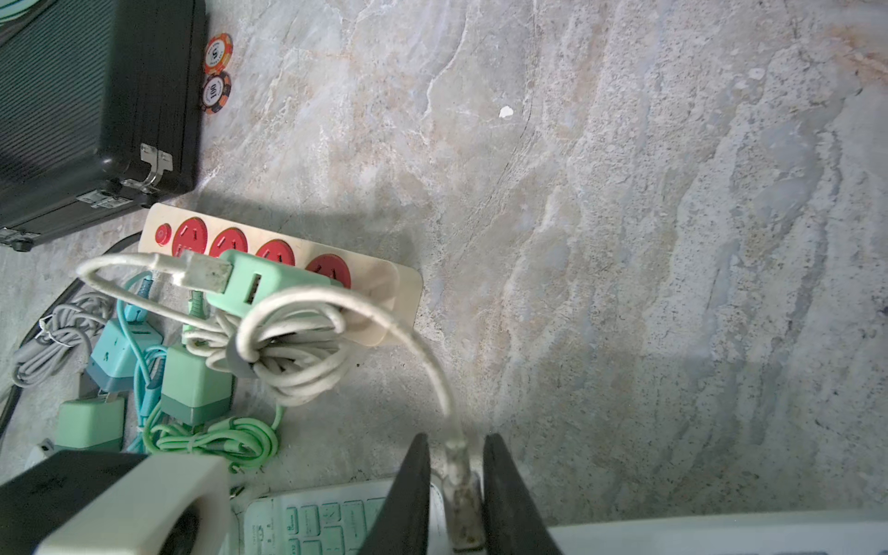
Query: Distance check: which is closer to the gripper's fingertips, the plug at 461,499 or the power strip at 394,287?
[A] the power strip
[B] the plug
Result: B
Query: Please indicate whether the gripper jaws are to the right or left of the mint charger at 259,283 in the image.
[A] right
[B] left
Result: A
Query: Hey, if I nudge the gripper 3 cm forward, are the fingertips going to end up past the mint charger at 259,283?
[A] Yes
[B] No
Result: B
